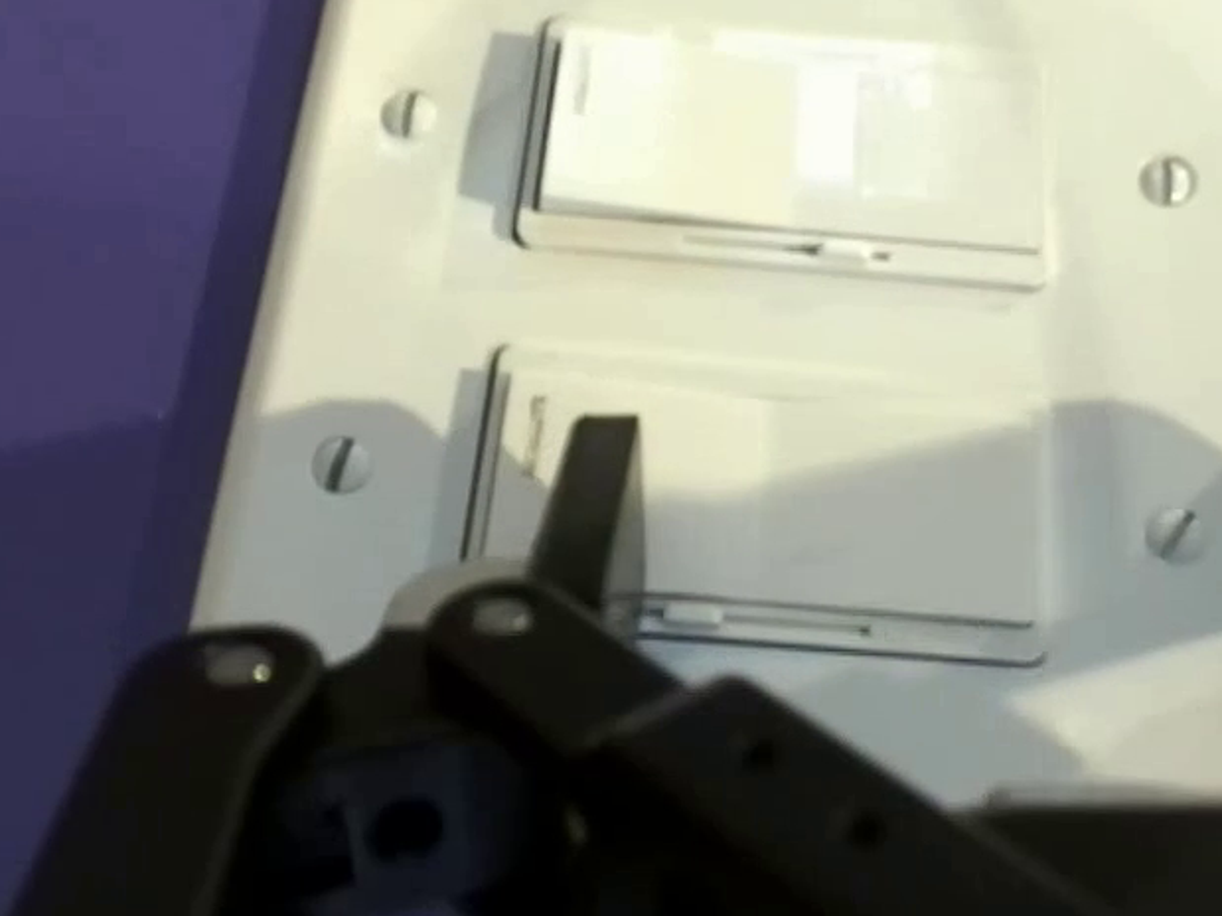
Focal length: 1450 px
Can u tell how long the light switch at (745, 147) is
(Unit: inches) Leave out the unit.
2.6

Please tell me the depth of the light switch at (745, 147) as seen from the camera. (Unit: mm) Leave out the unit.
183

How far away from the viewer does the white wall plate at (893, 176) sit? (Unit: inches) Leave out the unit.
7.2

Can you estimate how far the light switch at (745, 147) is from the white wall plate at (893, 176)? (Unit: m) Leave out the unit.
0.019

